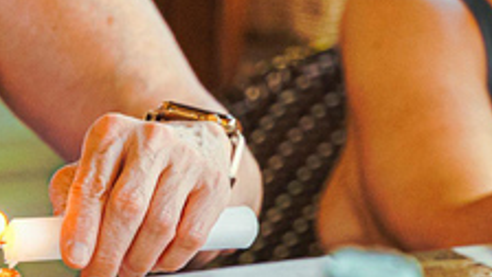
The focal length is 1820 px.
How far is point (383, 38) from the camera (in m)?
1.424
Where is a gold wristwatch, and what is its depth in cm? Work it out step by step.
Pixel: (205, 115)
Opposite edges: (163, 102), (242, 150)
Apparent span = √((242 - 163)² + (150 - 102)²) = 92 px
True span ≈ 5.5 cm
Depth = focal length · true span / apparent span = 1820 · 5.5 / 92 = 108.8 cm
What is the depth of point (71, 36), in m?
1.183
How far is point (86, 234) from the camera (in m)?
0.928
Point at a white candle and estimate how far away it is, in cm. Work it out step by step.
Pixel: (51, 236)
Opposite edges: (1, 240), (258, 229)
Apparent span = √((258 - 1)² + (240 - 229)²) = 257 px
True span ≈ 12.9 cm
Depth = focal length · true span / apparent span = 1820 · 12.9 / 257 = 91.4 cm
